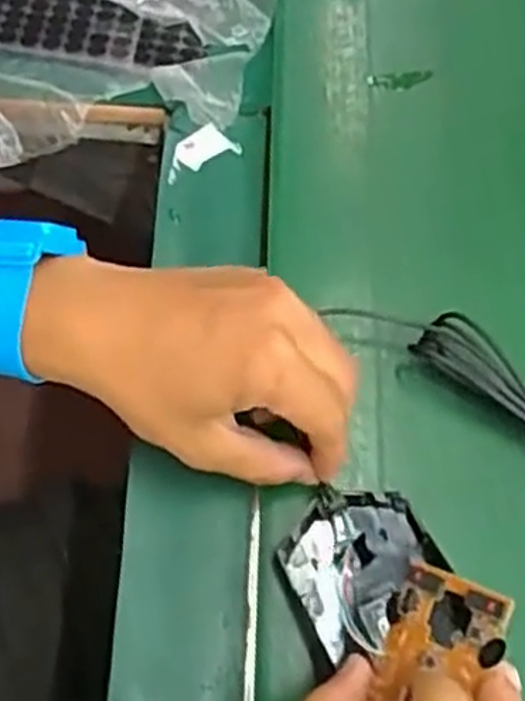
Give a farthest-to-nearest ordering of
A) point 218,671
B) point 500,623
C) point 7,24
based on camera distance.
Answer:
point 7,24 → point 218,671 → point 500,623

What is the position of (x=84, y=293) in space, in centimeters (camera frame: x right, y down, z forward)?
(-7.0, -2.2, 34.4)

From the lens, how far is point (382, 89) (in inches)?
18.79

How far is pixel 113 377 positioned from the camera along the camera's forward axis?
0.330 meters

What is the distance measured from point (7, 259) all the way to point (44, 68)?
0.525 ft

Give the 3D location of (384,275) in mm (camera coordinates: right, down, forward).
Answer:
(65, -41, 489)

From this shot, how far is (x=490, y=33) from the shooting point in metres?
0.500

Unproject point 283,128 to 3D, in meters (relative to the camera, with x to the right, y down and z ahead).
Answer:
(0.010, -0.114, 0.452)

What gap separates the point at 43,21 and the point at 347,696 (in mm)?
356

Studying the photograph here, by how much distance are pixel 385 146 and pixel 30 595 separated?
1.079ft

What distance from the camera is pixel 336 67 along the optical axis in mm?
474

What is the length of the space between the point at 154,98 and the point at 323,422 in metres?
0.212

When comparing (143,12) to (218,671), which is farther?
(143,12)

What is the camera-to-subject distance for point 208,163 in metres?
0.442

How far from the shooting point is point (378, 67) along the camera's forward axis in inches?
19.02

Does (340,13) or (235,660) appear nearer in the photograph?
(235,660)

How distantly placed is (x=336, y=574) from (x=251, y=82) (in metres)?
0.246

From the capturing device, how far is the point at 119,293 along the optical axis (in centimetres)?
34.4

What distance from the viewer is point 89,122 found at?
45.9cm

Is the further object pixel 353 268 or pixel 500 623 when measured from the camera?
pixel 353 268

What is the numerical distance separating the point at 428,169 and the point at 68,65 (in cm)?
20.3

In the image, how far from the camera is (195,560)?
371 mm

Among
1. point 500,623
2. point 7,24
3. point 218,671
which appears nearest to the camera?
point 500,623
